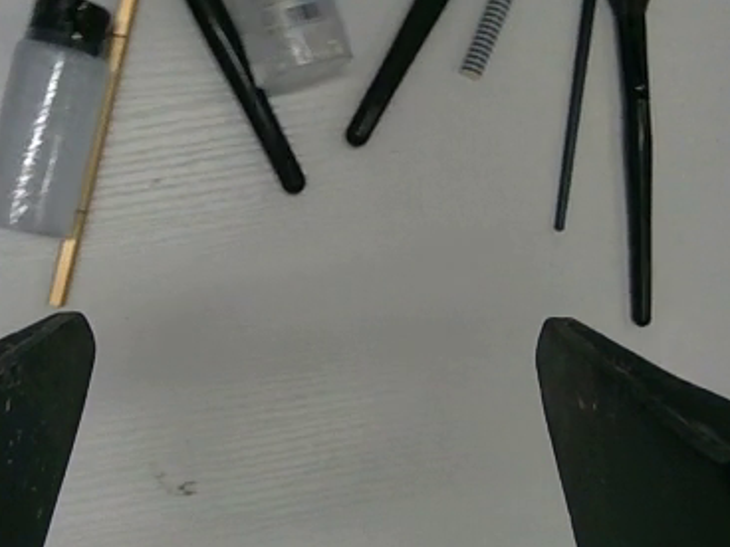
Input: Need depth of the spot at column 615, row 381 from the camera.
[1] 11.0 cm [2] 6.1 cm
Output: [1]
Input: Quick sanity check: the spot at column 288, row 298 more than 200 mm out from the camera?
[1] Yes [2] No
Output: [1]
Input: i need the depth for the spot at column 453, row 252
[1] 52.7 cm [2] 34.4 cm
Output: [2]
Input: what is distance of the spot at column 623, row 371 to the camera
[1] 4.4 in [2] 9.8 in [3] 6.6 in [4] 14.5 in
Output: [1]
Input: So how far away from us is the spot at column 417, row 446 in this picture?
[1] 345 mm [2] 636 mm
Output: [1]
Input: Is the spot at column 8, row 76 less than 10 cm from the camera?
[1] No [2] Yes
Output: [1]
